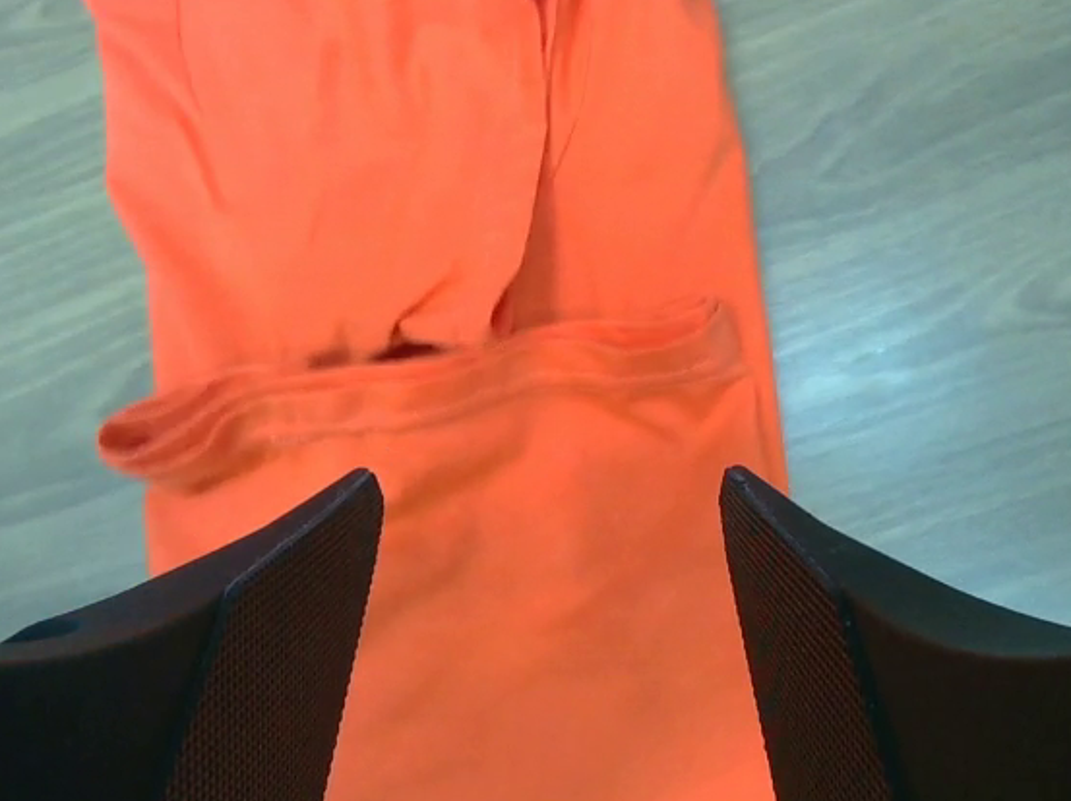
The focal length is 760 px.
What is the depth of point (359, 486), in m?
0.138
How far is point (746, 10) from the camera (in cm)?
26.4
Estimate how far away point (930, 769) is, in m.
0.063
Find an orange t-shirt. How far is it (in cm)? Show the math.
Pixel: (456, 401)
Opposite edges: (132, 404), (767, 350)
Apparent size = √((767 - 132)² + (404 - 350)²) = 637 px
Real size ≈ 20.6 cm
Distance = focal length · real size / apparent size = 760 · 20.6 / 637 = 24.6 cm
